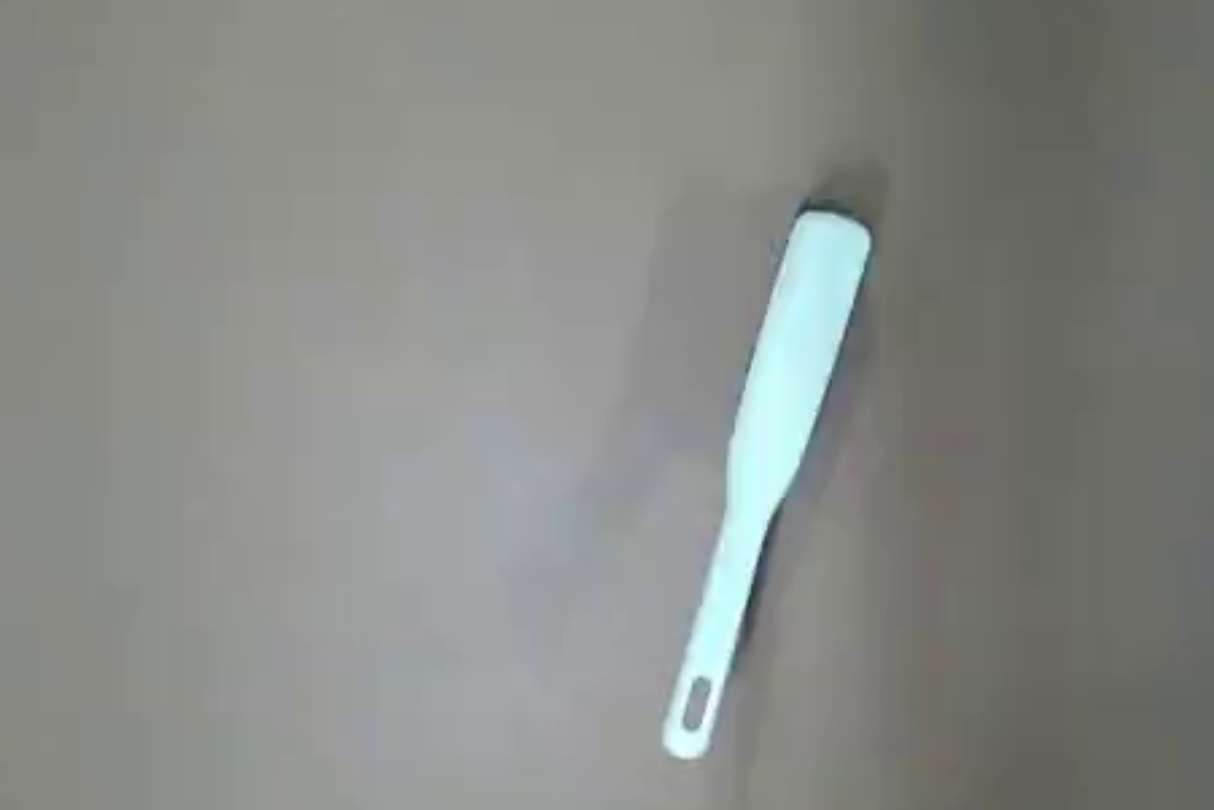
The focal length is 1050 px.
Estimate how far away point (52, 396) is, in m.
0.578
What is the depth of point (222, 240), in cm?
55.7
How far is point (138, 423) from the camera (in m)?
0.580
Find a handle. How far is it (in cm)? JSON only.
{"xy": [690, 725], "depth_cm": 53.9}
